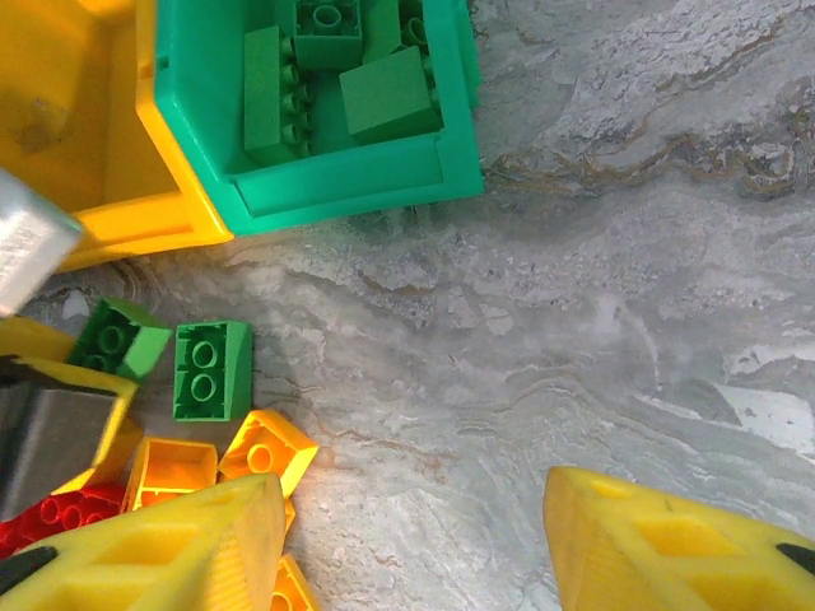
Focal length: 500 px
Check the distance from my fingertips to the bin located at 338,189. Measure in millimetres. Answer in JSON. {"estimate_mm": 152}
